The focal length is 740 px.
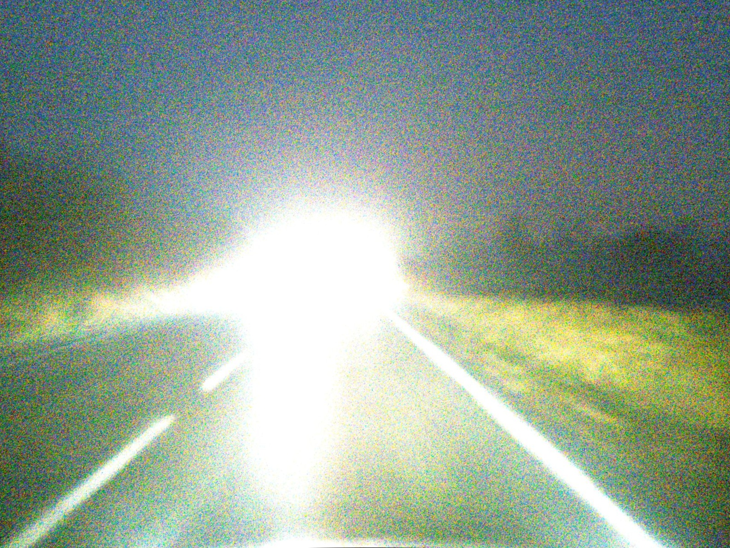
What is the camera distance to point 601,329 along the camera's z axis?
609 inches

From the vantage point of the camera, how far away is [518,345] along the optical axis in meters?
17.7

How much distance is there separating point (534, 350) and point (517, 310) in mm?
5773

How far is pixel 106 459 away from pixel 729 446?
6.04 m

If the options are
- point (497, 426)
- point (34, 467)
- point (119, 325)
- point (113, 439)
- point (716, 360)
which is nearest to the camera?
point (34, 467)

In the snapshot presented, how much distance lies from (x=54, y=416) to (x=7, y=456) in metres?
1.71

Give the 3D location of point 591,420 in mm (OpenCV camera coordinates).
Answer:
(2538, 1562, 8247)

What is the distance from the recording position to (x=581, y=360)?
46.3ft

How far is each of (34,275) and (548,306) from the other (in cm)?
1619

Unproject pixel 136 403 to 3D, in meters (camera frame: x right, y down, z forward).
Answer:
(-2.63, 1.41, 8.49)

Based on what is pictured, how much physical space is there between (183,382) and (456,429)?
4.50m

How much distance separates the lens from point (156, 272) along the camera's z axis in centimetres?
3992

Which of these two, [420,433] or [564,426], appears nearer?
[420,433]

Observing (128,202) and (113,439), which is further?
(128,202)

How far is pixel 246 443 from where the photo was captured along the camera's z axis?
656 cm

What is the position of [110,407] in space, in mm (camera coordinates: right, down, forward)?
(-2869, 1430, 8321)

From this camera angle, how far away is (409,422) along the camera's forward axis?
7606 mm

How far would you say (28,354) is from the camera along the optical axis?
1307cm

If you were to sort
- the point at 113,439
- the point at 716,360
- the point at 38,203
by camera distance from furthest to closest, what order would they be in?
the point at 38,203 → the point at 716,360 → the point at 113,439

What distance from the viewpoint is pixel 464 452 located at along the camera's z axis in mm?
6328

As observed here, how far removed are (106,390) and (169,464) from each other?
4.01 metres

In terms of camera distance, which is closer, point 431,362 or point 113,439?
point 113,439

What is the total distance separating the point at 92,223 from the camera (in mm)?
30047
